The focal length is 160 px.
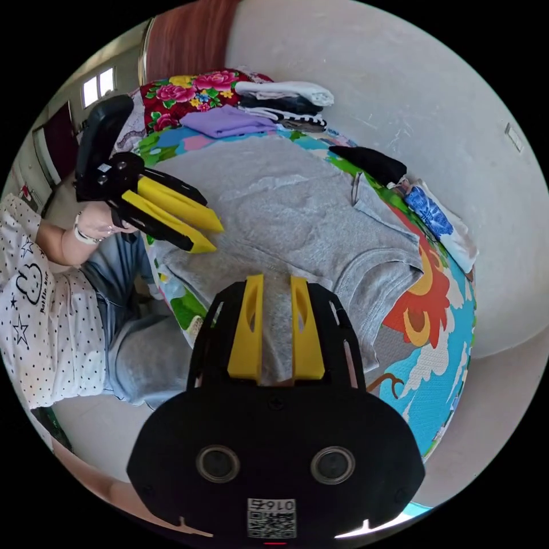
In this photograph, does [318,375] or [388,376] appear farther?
[388,376]

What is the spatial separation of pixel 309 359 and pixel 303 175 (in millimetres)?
415

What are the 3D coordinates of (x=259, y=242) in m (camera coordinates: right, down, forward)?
(-0.026, -0.054, 0.235)

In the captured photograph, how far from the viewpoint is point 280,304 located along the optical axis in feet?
0.645

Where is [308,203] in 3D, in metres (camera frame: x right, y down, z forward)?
(0.063, -0.150, 0.299)

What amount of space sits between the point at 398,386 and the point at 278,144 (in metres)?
0.691

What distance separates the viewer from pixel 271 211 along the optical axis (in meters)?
0.271

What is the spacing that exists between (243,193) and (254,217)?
0.234ft

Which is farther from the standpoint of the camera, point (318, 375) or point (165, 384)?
point (165, 384)

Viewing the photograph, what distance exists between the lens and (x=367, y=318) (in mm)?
203

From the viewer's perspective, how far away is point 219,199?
0.267m

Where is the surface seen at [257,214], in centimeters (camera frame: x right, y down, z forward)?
(-3.3, -11.0, 26.3)

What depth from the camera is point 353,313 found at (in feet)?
0.675

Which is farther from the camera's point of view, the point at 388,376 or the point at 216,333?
the point at 388,376

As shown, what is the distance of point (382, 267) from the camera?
251 mm

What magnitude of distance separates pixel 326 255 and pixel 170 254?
0.235m

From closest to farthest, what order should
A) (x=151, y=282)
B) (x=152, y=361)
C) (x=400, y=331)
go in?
(x=400, y=331)
(x=152, y=361)
(x=151, y=282)

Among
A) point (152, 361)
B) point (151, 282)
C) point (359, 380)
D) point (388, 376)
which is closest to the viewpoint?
point (359, 380)

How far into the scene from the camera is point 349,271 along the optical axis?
0.233m

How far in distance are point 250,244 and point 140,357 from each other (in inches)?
14.31

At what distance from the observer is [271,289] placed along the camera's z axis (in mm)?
204

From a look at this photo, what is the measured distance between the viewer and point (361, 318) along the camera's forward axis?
0.202m

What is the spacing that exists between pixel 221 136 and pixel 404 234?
655 mm
